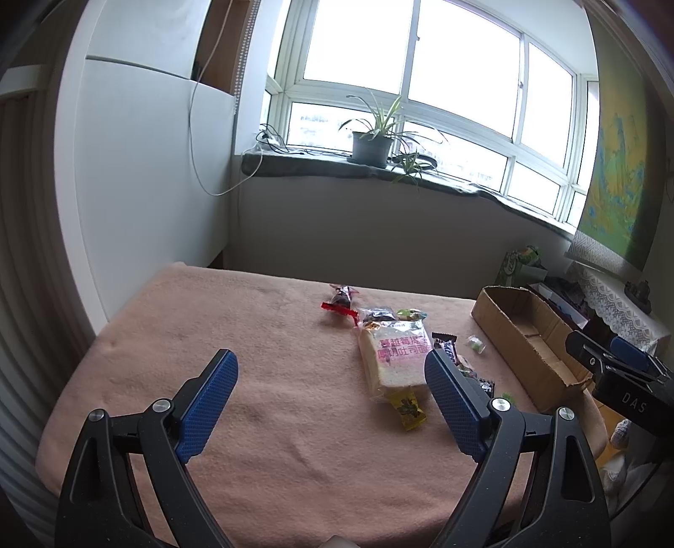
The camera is 10 inches above the table.
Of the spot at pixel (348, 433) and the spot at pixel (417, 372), the spot at pixel (348, 433) is lower.
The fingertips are 6 inches off the table.
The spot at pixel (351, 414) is 0 inches above the table.
